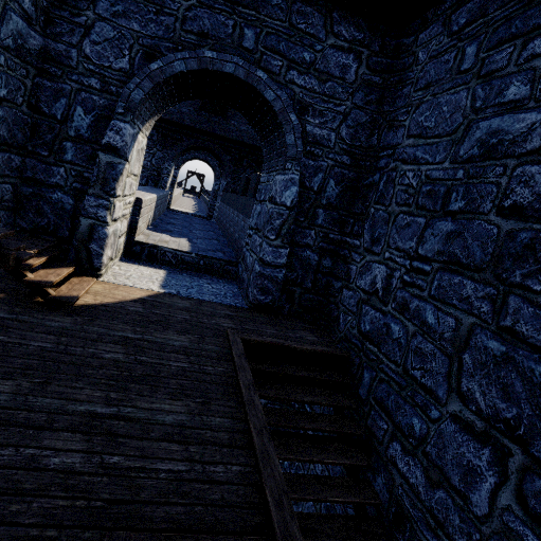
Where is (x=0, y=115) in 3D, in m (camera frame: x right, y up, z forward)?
(-3.85, 2.20, 4.49)

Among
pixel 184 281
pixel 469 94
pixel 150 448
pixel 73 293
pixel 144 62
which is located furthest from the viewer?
pixel 184 281

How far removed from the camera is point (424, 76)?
5.39 metres

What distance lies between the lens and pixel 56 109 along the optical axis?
5.26 metres

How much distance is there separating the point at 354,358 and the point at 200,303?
286 cm

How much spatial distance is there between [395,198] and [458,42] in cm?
233

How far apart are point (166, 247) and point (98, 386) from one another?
17.3 ft

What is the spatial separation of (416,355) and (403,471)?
1377mm

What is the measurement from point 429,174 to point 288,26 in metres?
3.64

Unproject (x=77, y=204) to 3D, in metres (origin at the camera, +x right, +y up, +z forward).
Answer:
(-3.38, 1.16, 5.69)

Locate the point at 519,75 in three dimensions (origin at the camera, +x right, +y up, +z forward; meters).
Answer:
(2.76, 2.18, 3.74)

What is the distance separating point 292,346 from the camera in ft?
17.9

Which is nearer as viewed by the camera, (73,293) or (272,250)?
(73,293)

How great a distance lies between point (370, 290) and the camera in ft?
18.9

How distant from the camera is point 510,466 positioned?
321 cm

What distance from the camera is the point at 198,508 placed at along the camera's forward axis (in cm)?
240

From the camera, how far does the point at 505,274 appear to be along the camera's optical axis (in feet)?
11.6

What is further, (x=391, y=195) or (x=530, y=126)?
(x=391, y=195)

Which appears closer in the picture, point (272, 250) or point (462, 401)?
point (462, 401)

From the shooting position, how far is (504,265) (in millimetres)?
3558

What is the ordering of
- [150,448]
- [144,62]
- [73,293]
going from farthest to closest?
1. [144,62]
2. [73,293]
3. [150,448]

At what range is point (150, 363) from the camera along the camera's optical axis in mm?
3916

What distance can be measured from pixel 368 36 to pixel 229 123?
1149 centimetres
